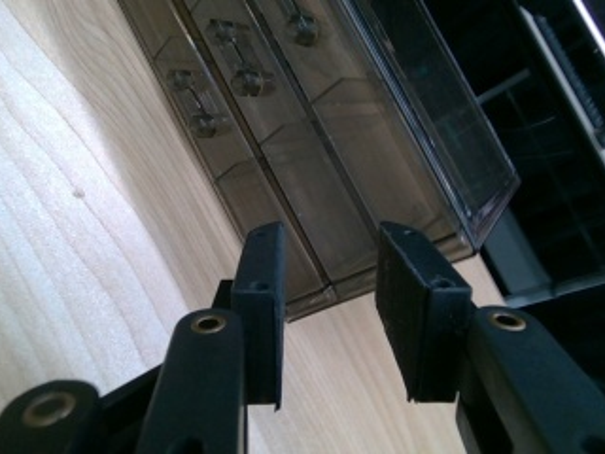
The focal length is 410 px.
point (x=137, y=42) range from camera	21.3 cm
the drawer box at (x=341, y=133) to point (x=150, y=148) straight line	9.2 cm
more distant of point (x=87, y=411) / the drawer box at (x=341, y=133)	the drawer box at (x=341, y=133)
